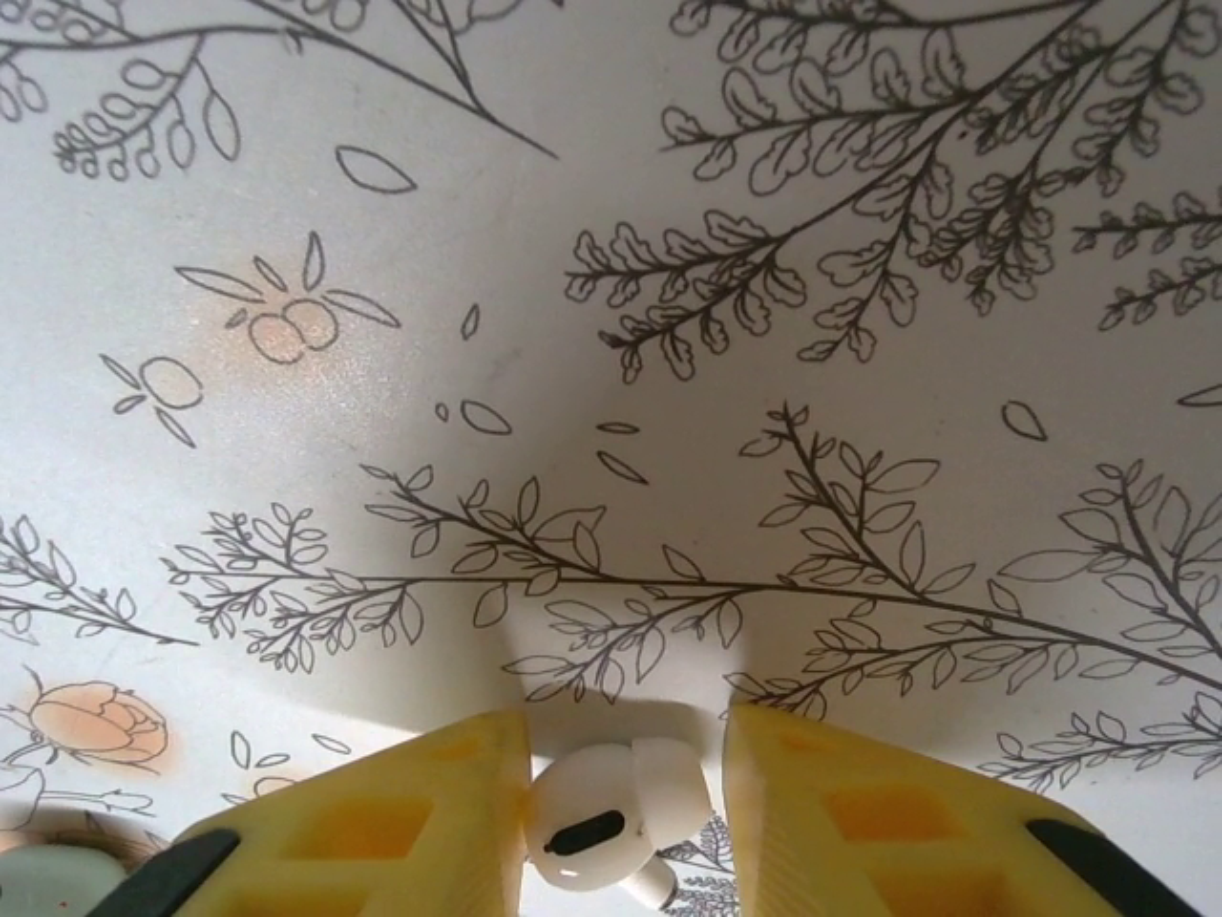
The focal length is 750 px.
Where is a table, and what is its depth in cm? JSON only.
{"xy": [573, 289], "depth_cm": 6.5}
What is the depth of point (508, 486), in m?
0.075
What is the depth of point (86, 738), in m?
0.101
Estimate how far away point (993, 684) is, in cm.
8.5
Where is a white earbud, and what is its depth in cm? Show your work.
Pixel: (610, 818)
Edges: (531, 796), (696, 830)
Apparent size = sqrt((696 - 531)^2 + (830 - 796)^2) = 168 px
Physical size ≈ 2.0 cm
Depth = focal length * physical size / apparent size = 750 * 2.0 / 168 = 8.9 cm
